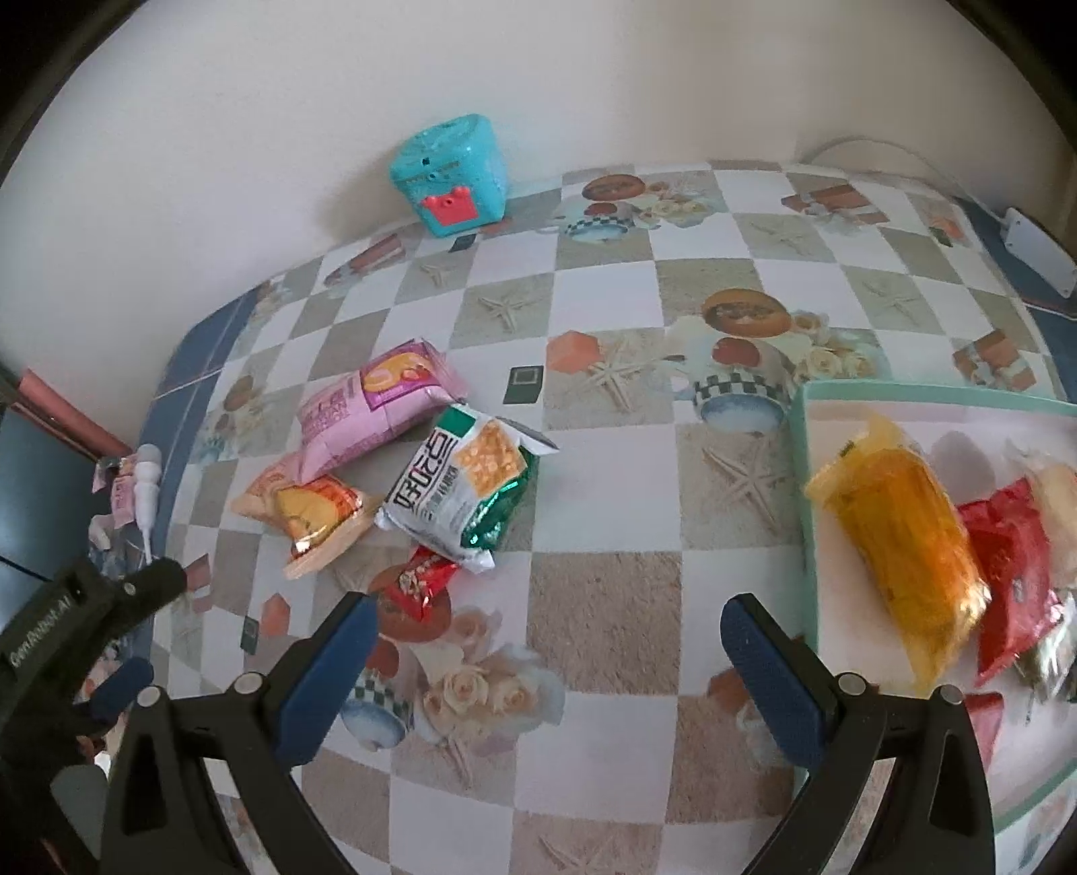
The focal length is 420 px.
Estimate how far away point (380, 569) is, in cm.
20.3
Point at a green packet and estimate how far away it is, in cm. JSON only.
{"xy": [458, 493], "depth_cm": 17.5}
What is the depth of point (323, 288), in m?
0.344
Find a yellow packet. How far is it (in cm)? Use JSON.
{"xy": [884, 493], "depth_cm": 11.3}
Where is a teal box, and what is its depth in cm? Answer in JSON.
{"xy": [450, 174], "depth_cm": 24.6}
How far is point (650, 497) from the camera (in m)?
0.181
